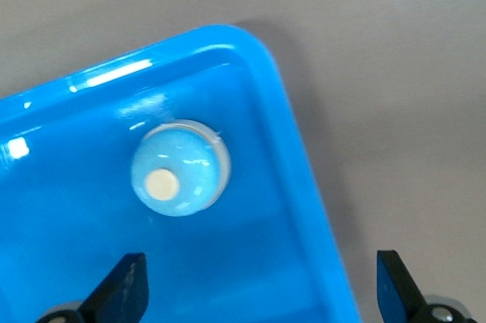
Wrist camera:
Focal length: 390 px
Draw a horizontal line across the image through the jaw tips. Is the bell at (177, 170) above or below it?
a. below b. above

b.

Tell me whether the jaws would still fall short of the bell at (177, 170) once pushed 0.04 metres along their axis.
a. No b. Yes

b.

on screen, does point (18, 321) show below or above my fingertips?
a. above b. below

b.

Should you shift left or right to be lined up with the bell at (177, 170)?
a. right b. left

b.

